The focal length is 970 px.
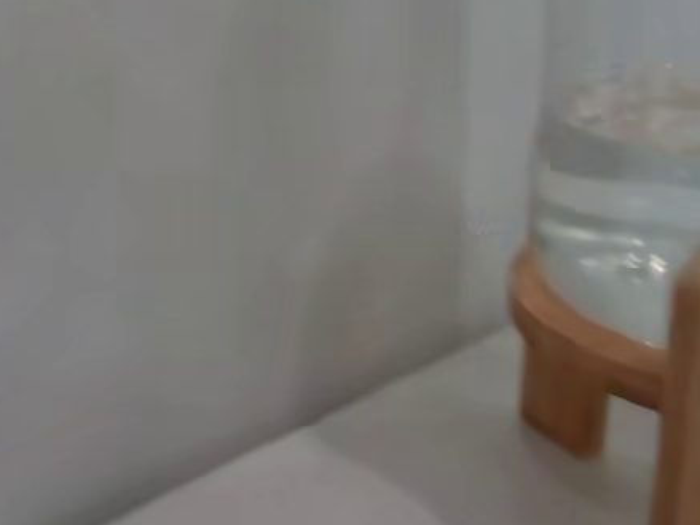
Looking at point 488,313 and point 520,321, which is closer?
point 520,321

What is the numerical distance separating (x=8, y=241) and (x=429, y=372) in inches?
9.33

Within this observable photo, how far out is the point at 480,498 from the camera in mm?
397

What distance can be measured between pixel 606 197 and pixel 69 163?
6.99 inches

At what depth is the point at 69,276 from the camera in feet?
1.131

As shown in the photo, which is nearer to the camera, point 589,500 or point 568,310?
point 568,310

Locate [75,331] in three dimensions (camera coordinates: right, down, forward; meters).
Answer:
(-0.101, 0.025, 0.354)

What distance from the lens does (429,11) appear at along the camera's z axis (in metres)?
0.434

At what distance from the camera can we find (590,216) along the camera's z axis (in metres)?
0.311

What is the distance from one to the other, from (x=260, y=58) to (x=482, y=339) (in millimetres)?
222

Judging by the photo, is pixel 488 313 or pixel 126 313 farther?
pixel 488 313

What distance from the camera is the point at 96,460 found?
379mm

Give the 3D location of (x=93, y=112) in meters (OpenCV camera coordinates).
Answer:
(-0.088, -0.052, 0.331)

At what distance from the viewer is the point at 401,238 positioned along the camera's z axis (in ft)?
1.535

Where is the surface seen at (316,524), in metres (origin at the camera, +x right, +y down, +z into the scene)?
(-0.013, 0.102, 0.380)

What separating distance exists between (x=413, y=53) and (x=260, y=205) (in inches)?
4.02

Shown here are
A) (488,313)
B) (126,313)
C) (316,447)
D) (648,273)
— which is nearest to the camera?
(648,273)

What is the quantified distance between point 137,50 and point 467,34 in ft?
0.591

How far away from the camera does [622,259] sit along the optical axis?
0.996 ft

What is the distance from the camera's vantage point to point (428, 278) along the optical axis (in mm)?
492

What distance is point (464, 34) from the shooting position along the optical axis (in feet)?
1.495

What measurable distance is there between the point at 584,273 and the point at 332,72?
146 mm

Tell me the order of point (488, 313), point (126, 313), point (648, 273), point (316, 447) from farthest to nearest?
point (488, 313) > point (316, 447) > point (126, 313) > point (648, 273)
